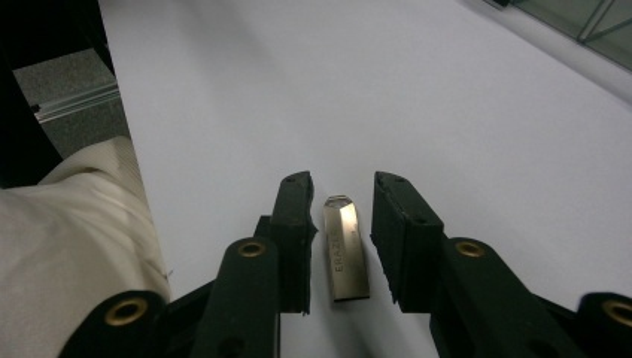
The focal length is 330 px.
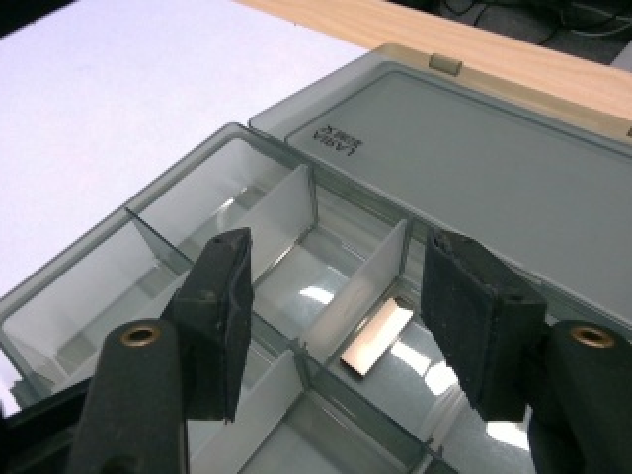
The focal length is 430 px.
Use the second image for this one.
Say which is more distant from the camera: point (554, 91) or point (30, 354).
Point (554, 91).

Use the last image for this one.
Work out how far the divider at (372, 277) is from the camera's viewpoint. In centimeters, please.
16.1 centimeters.

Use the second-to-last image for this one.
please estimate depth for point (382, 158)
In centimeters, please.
14.0 centimeters.

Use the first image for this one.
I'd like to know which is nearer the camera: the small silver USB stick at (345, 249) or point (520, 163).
The small silver USB stick at (345, 249).

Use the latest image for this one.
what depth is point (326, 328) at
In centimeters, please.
14.7 centimeters.

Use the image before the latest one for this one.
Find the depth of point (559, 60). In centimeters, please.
16.9 centimeters.

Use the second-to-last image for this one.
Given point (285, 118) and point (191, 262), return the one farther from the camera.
Point (285, 118).

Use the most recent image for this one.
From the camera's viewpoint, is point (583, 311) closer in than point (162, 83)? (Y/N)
Y.

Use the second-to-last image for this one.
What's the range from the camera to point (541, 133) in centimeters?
14.3 centimeters.

